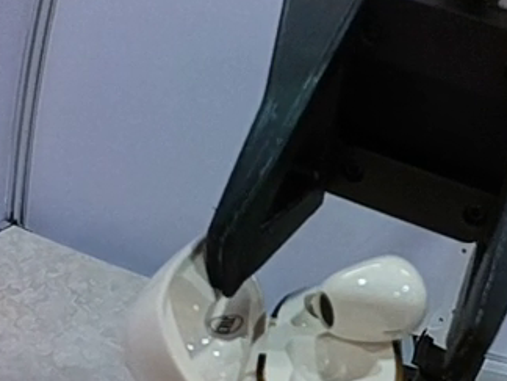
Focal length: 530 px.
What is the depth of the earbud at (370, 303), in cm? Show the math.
Actual size ≈ 1.8 cm
Edge pixels: (321, 320), (425, 286)
Size in the image = √((425 - 321)² + (320 - 286)²) = 109 px
Distance from the camera = focal length × actual size / size in the image = 530 × 1.8 / 109 = 8.8 cm
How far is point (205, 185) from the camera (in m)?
0.87
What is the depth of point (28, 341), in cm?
58.9
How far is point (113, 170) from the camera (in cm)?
88.1
